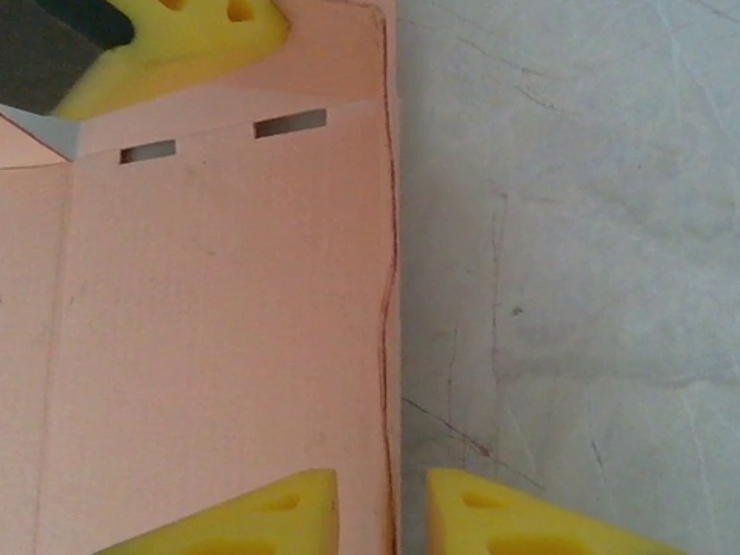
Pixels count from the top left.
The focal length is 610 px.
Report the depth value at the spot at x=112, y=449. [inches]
6.1 in
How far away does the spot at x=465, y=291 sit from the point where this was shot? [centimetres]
14.1 cm
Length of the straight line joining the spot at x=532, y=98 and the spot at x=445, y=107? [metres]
0.021 m
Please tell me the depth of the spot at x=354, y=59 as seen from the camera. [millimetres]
124 mm
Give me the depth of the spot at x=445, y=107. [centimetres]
14.8 cm
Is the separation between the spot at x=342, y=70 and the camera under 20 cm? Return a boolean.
true
